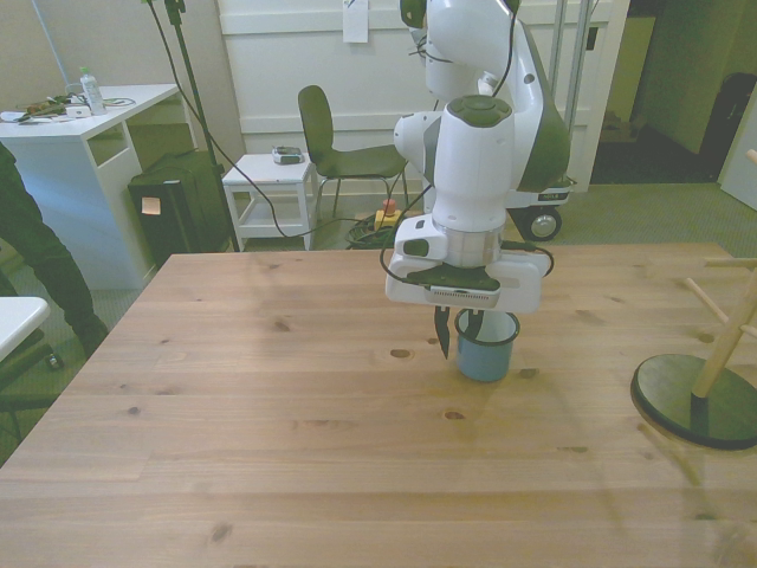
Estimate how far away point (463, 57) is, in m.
0.670
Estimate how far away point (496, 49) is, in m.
0.633
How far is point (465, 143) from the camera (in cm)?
47.4
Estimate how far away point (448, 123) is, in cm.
48.3
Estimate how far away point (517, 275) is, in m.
0.567
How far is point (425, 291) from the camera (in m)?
0.606
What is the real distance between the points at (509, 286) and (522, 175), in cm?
13.7
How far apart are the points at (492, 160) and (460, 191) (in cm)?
4.5
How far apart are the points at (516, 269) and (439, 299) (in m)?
0.106
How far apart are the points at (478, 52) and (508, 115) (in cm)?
23.3
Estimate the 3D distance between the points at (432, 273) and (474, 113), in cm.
20.3
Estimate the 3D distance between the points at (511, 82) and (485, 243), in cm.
26.5
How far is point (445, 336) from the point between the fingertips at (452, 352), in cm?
4.0
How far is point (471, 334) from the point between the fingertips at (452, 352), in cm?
5.2
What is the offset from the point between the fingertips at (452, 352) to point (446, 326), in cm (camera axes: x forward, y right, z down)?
-3.7, -1.4, -4.1
